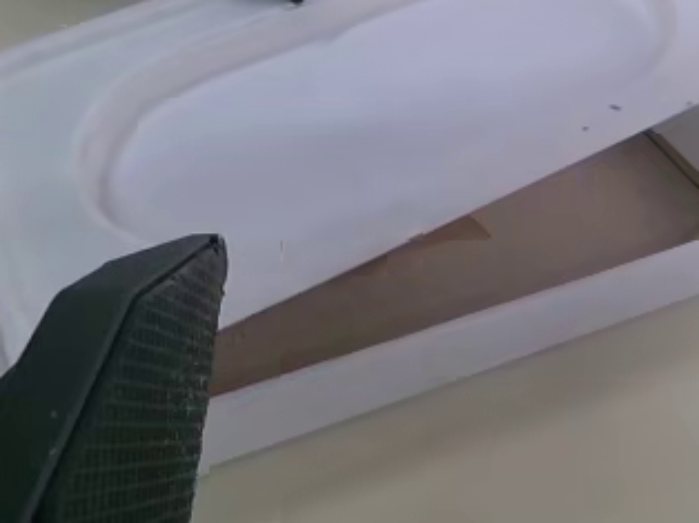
sensor-to-surface at (508, 159) distance: 6.7 in.
depth at the surface at (506, 395): 7.7 in.
camera-to-white box near (602, 259) distance: 8.4 in.
far object the surface at (72, 321) vs the surface at (76, 230): The surface at (76, 230).
estimated 3D distance, the surface at (72, 321) to the white box near (602, 259): 6.4 in.
